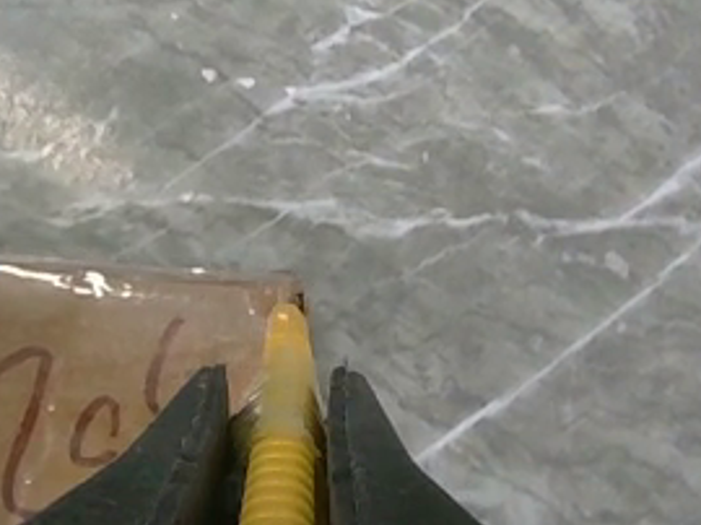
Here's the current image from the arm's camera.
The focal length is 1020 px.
the depth at the surface at column 658, row 248?
Answer: 0.310 m.
Ranking the surface at column 663, row 94 and the surface at column 115, row 281 by distance from the camera, which comes out farther?
Answer: The surface at column 663, row 94.
From the camera, how far is the surface at column 224, row 55?
Answer: 0.293 m.
Report the depth value at the surface at column 569, row 248.
Answer: 0.306 m.
Determine the distance from the surface at column 112, row 214 to the surface at column 115, row 281.
Answer: 0.069 m.
The surface at column 112, row 214 — depth?
Answer: 0.285 m.
Camera distance of the surface at column 562, row 58?
Answer: 0.308 m.
